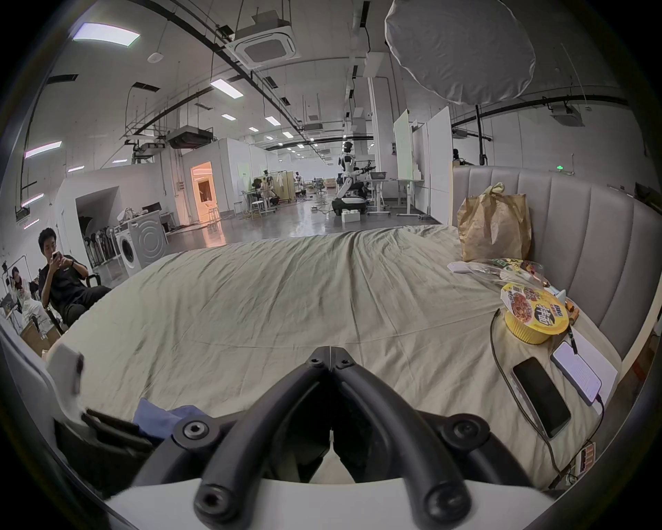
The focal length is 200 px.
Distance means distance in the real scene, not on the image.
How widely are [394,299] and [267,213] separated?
5.801m

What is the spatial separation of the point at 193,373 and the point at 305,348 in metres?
0.228

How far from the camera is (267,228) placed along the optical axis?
3939 millimetres

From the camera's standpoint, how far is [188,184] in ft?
18.717

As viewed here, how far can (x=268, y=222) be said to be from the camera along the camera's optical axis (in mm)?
4409

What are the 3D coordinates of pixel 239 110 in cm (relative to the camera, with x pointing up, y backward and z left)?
(554.7, -508.3, 328.4)

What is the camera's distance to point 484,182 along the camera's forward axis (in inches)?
25.35

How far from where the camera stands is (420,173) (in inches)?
128.38

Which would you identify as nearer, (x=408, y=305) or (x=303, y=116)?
(x=408, y=305)

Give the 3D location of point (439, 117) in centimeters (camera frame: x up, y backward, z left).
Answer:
(210.7, -198.0, -154.2)

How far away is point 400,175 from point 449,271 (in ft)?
13.202

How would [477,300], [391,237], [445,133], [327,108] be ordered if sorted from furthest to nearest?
[327,108], [445,133], [391,237], [477,300]

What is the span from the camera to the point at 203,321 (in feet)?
1.378

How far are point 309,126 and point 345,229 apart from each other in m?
5.711

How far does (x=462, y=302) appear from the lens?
0.401 metres

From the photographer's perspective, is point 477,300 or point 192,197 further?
point 192,197

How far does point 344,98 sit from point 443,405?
26.879 feet

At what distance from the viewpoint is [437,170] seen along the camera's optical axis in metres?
2.570

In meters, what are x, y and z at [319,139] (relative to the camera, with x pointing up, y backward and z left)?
(4.713, -6.363, 0.445)

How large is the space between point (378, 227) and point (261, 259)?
8.371 ft

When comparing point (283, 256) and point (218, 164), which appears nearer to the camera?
point (283, 256)

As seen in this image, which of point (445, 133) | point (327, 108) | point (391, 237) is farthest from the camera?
point (327, 108)

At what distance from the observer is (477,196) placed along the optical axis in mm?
524
